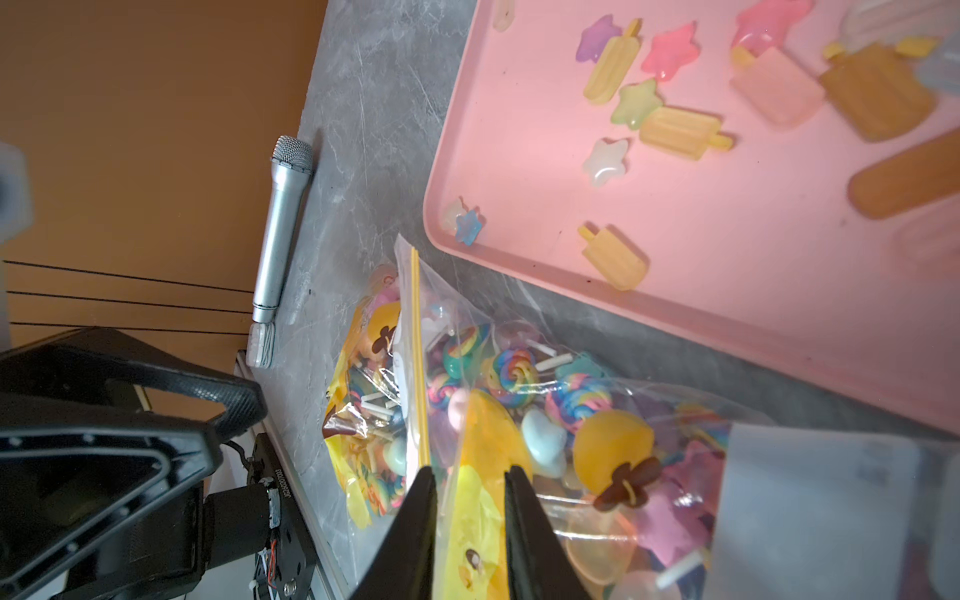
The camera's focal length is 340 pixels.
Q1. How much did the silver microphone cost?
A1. I can't tell its price from the photo.

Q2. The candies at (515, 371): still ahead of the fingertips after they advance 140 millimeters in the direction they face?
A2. no

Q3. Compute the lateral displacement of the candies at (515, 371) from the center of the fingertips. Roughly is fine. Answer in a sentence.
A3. It's 20 millimeters right.

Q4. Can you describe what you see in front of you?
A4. A pink tray holding small star and popsicle shapes sits on a grey marbled surface beside clear bags of colourful candy-like charms, with a silver microphone and dark robot parts nearby.

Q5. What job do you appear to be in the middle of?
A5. Probably sorting small charms between bags and a tray

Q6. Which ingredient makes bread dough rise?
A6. Yeast

